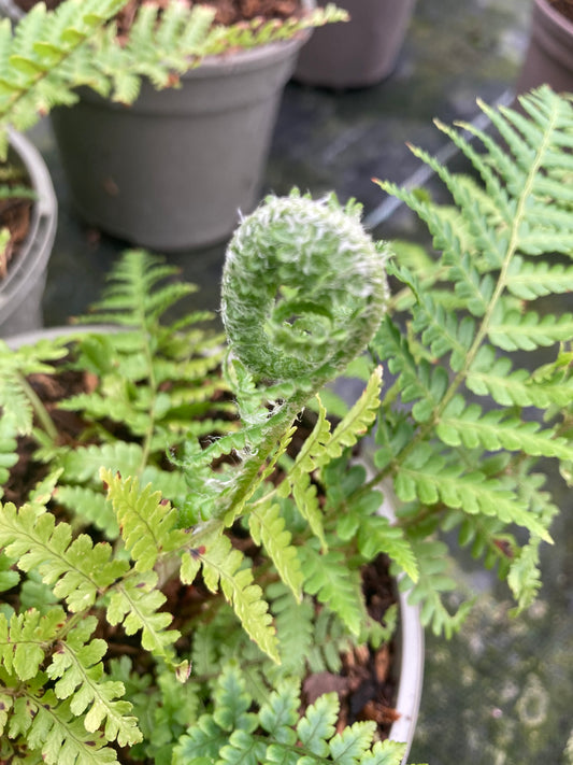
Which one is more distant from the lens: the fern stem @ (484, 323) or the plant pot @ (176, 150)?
plant pot
